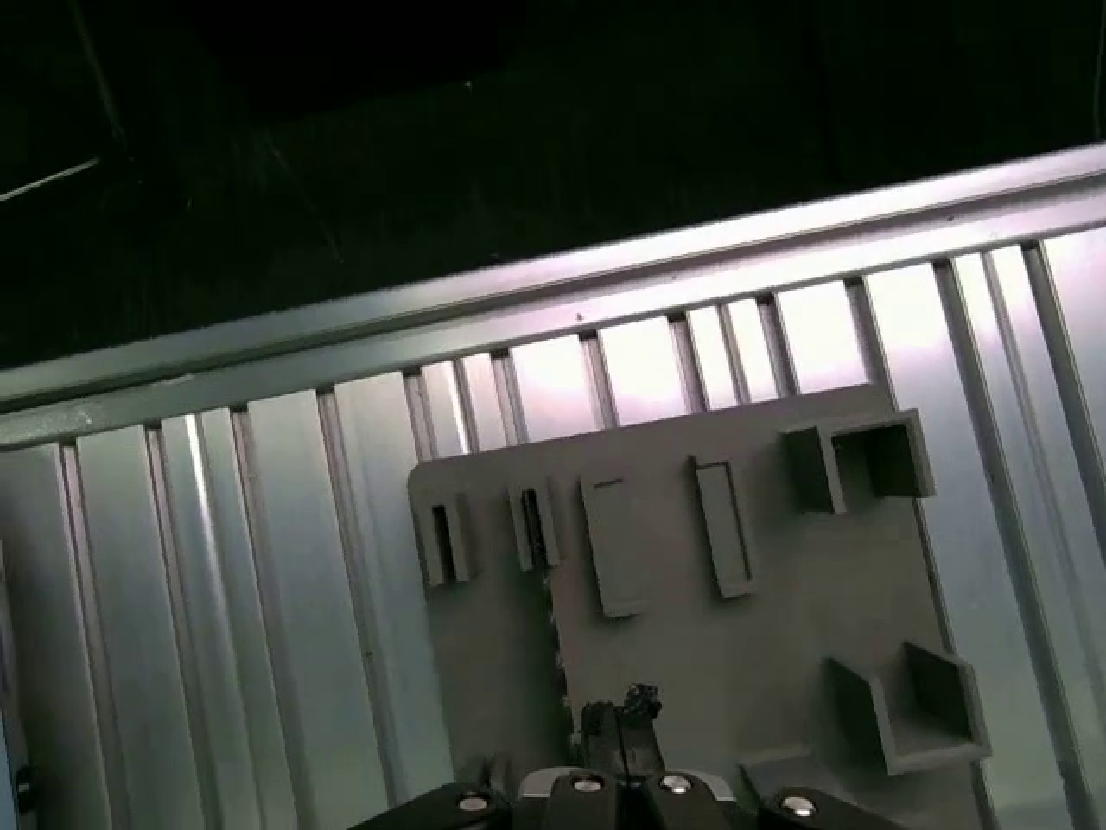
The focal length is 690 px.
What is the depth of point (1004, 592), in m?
0.290
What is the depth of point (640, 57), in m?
1.132
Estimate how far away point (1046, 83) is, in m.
1.099
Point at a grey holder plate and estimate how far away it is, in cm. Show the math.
Position in the image: (731, 561)
Opposite edges: (445, 688), (937, 603)
Size in pixels = sqrt((937 - 445)**2 + (688 - 603)**2) = 499 px
Physical size ~ 21.0 cm
Distance from the camera = focal length * physical size / size in pixels = 690 * 21.0 / 499 = 29.0 cm
